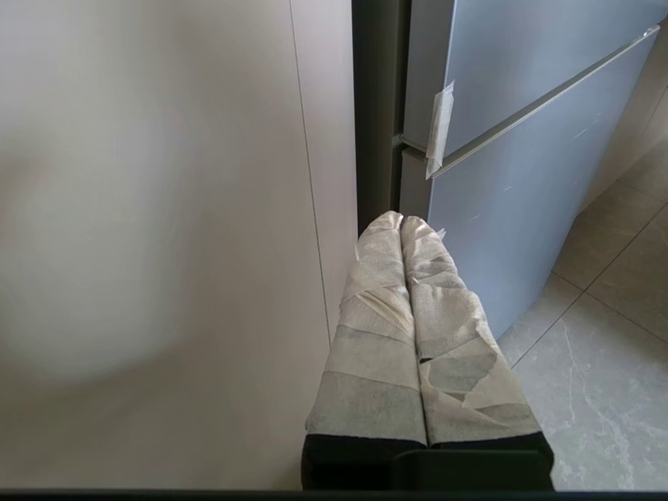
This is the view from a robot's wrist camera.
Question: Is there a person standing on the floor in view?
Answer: No, there is nobody in view.

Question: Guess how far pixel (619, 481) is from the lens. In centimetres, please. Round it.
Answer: 98 cm

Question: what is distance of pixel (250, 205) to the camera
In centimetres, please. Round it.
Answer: 46 cm

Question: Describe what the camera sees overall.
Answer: A gripper with two fingers wrapped in pale tape points toward a grey-blue fridge. A plain light-coloured panel fills the left side, and grey floor tiles show at the lower right.

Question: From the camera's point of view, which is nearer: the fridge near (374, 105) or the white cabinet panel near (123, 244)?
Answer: the white cabinet panel

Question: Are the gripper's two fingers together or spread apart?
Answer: Together, closed

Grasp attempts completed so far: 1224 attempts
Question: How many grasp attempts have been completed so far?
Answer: So far, 1224 grasp attempts have been completed.

